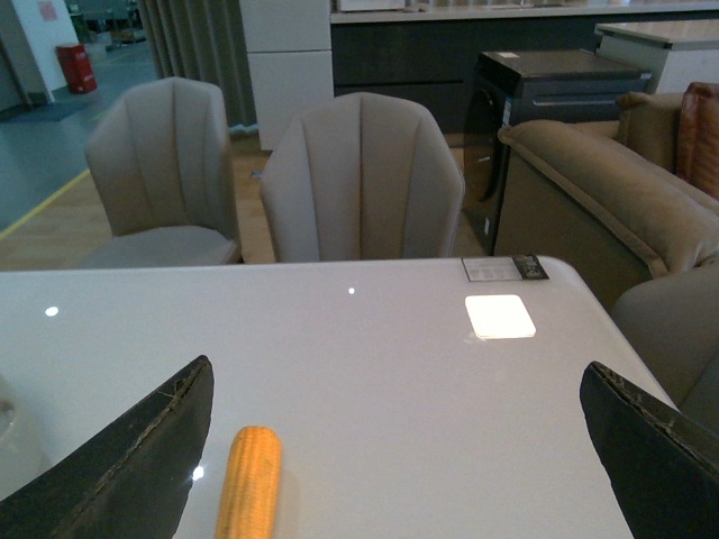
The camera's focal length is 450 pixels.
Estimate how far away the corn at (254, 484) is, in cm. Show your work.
Real span ≈ 4.7 cm
Edge pixels: (225, 480), (278, 488)
Span in pixels = √((278 − 225)² + (488 − 480)²) = 54 px
Depth = focal length × real span / span in pixels = 450 × 4.7 / 54 = 39.2 cm
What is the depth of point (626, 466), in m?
0.085
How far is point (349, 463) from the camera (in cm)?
47.1
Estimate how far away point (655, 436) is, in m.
0.077
